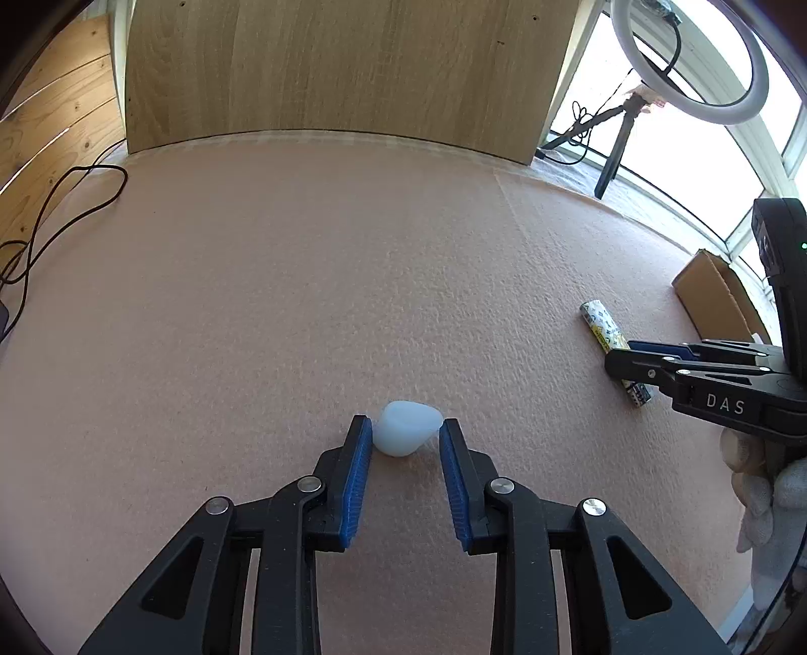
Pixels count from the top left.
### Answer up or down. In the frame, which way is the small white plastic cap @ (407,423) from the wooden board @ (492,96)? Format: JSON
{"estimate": "down"}

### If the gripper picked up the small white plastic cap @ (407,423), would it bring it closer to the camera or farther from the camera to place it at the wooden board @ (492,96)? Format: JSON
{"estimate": "farther"}

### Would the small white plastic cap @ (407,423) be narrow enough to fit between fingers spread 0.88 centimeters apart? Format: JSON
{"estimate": false}

